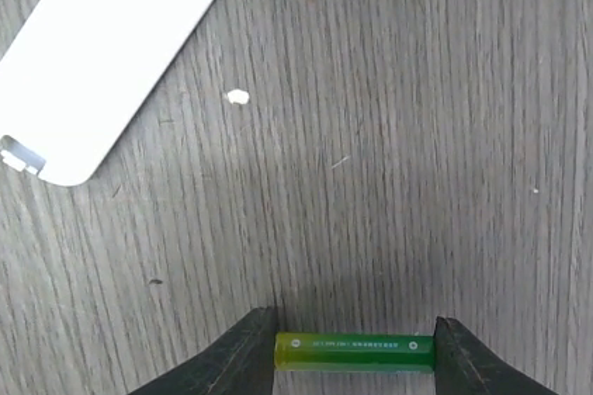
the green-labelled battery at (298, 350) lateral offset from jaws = 0.6 inches to the left
